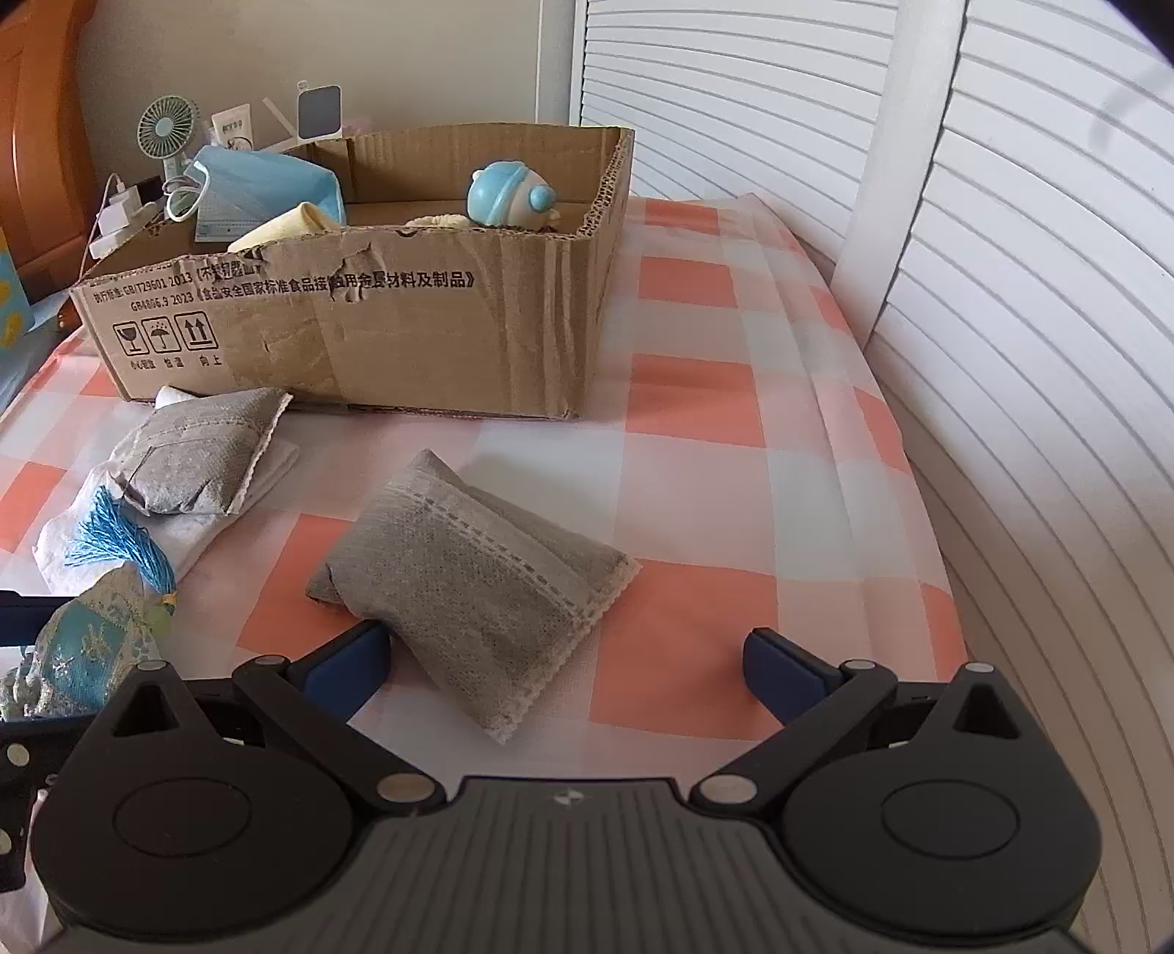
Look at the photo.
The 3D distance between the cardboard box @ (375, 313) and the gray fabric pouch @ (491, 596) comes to 4 inches.
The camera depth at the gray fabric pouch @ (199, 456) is 7 inches.
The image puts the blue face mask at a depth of 9 inches.
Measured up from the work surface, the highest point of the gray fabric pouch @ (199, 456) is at 1 inch.
